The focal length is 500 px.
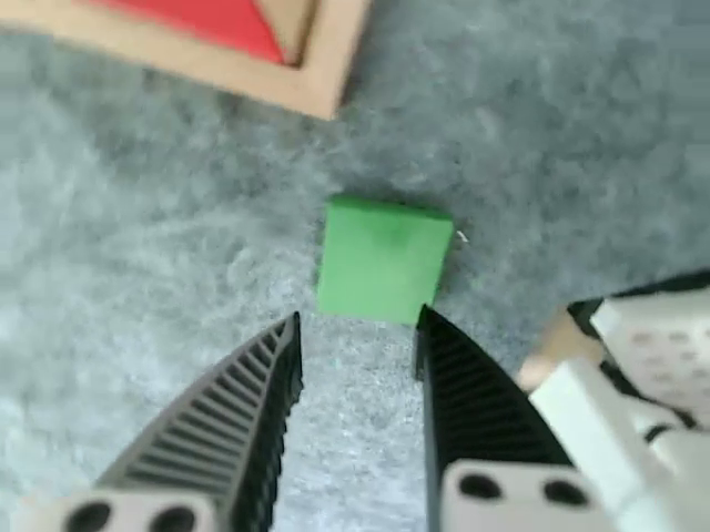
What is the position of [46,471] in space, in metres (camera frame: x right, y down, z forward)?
(-0.121, 0.081, 0.197)

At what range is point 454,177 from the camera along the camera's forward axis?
0.146 meters

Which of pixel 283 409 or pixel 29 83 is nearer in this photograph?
pixel 283 409

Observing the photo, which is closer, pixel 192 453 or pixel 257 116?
pixel 192 453

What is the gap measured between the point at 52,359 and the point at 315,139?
4.73 inches

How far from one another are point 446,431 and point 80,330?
0.135 m

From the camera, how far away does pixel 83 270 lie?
6.28 inches

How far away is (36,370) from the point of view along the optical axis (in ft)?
0.578

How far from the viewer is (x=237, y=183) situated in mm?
147

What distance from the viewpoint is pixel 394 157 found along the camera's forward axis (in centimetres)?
14.4

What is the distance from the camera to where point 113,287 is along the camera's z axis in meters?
0.162

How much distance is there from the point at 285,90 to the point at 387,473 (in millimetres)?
146

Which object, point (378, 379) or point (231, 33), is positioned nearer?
point (231, 33)

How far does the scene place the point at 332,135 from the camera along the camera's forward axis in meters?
0.141

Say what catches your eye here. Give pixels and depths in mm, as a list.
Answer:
- green square (384,258): 149 mm

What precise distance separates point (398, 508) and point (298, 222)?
0.128 meters

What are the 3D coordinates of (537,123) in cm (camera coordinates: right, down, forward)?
(5.1, -4.0, 14.0)

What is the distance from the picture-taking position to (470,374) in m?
0.103
